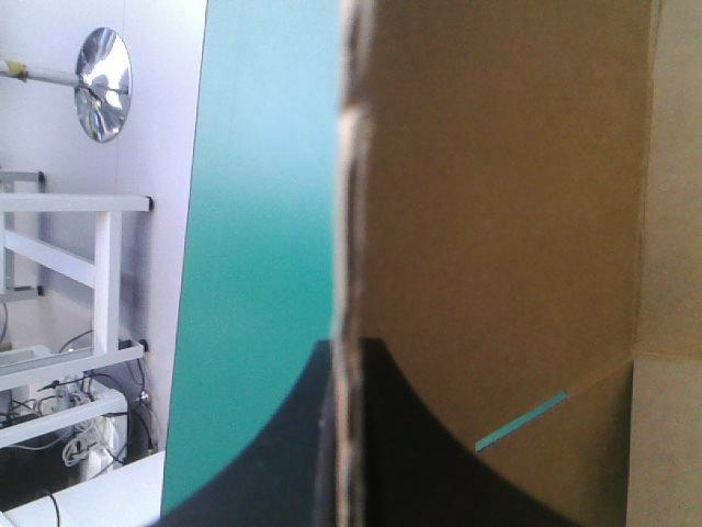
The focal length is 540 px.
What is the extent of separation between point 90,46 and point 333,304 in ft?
7.872

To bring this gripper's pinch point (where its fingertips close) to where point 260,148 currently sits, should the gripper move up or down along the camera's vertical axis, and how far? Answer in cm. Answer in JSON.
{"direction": "up", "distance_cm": 10.8}

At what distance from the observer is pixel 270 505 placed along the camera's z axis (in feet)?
0.202

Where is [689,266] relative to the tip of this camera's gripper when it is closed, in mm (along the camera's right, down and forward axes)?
(162, -17, 141)

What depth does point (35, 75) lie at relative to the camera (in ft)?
7.293

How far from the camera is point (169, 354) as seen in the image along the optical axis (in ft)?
6.918

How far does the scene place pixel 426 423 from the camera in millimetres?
83

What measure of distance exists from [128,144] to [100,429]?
44.90 inches

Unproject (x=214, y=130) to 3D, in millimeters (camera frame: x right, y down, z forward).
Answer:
(-124, -100, 512)

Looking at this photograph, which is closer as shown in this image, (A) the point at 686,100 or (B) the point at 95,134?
(A) the point at 686,100

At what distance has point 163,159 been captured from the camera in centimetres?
209.3

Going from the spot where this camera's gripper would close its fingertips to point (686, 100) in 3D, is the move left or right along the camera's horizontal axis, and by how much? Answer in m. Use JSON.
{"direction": "right", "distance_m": 0.159}

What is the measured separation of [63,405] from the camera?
224.4cm

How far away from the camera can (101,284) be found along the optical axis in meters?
2.103

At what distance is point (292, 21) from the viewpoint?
441 mm

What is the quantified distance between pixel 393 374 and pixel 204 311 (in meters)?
0.465

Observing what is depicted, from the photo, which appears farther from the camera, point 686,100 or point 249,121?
point 249,121

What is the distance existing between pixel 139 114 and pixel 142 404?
1155 mm

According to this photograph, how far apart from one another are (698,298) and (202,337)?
423 mm

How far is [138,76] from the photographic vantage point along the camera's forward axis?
7.081ft

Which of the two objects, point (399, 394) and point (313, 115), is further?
point (313, 115)

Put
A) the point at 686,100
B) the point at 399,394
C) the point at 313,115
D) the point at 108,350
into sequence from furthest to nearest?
the point at 108,350 > the point at 313,115 > the point at 686,100 > the point at 399,394

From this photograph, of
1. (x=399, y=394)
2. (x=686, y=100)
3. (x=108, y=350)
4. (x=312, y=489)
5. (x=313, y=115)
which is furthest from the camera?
(x=108, y=350)

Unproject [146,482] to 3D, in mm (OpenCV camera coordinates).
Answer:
(-653, 805, 1789)

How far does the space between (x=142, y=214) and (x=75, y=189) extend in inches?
22.37

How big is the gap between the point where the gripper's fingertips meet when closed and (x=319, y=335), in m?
0.320

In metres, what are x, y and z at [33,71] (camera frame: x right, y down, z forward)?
(-1.261, -0.662, 2.208)
